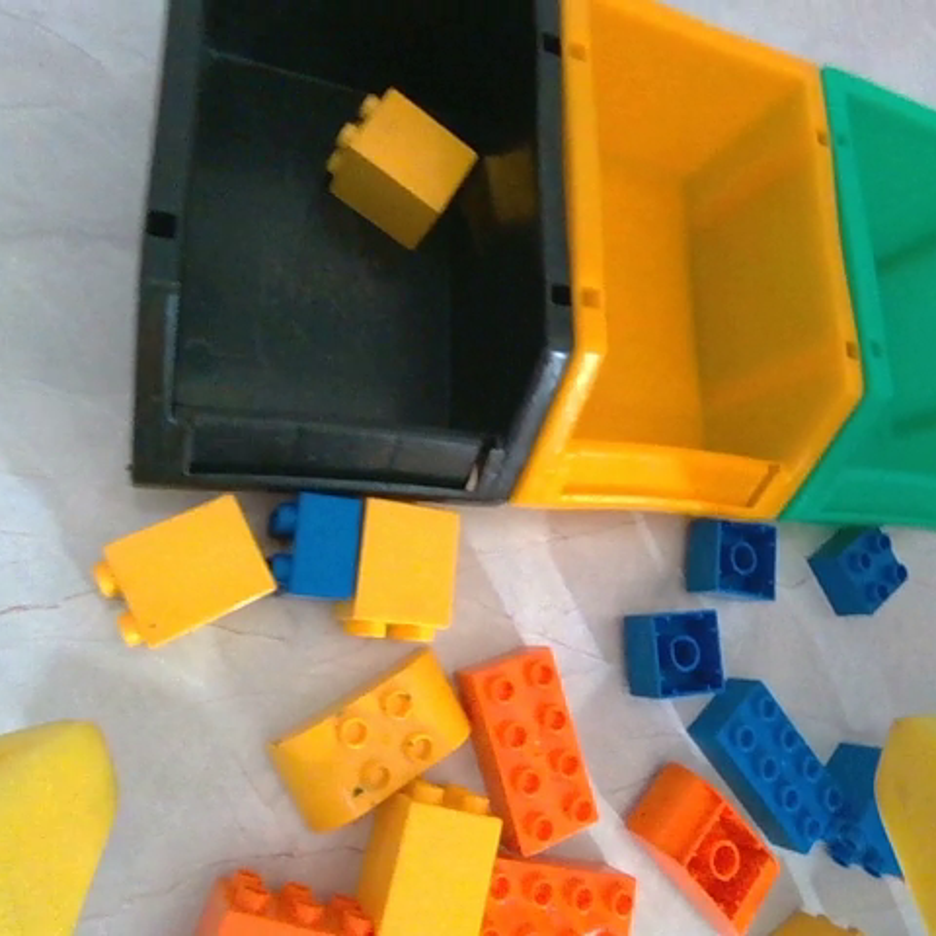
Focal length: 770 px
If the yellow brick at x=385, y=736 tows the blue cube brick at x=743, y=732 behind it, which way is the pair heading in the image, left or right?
left
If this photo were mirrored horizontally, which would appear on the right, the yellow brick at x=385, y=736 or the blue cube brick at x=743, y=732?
the yellow brick
